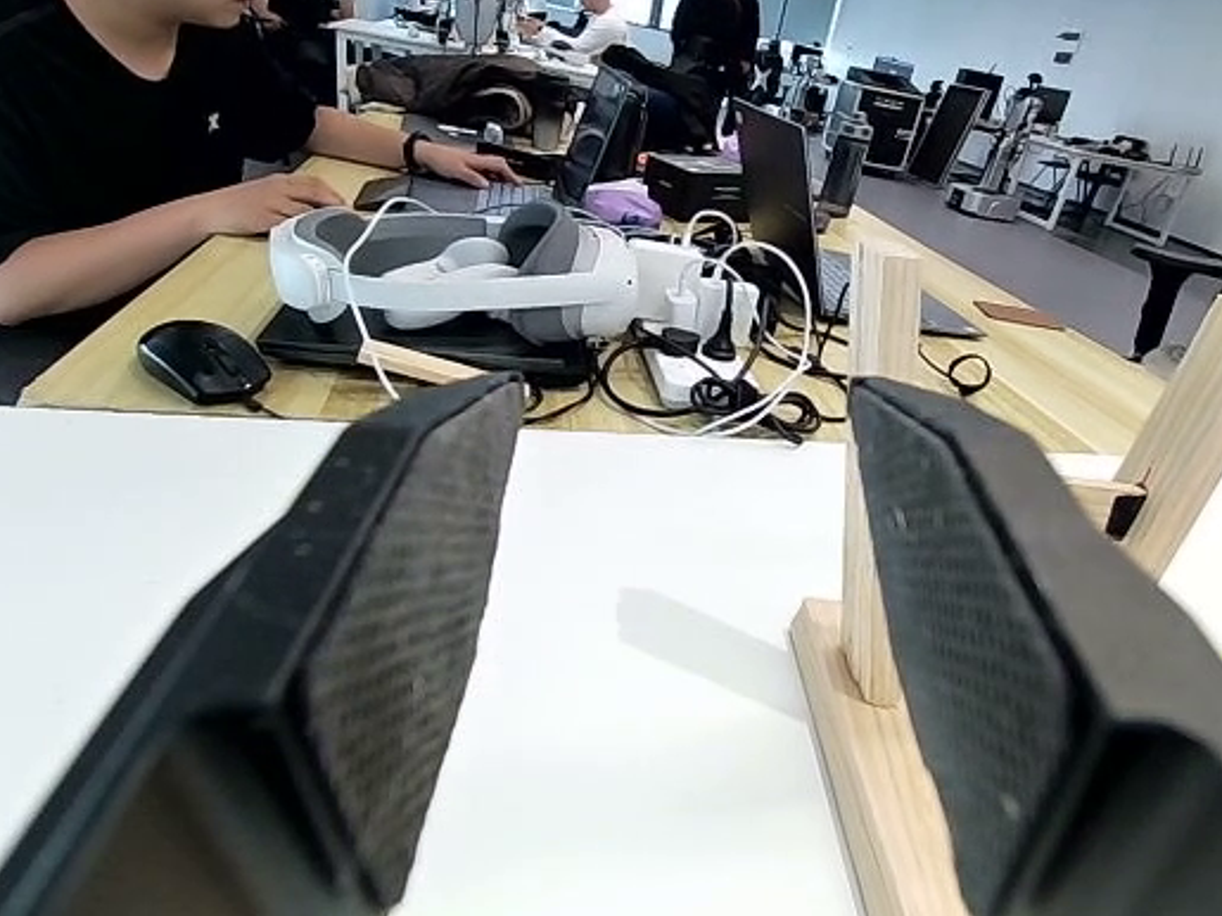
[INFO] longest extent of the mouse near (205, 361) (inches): 3.7
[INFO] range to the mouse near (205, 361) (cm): 51.5
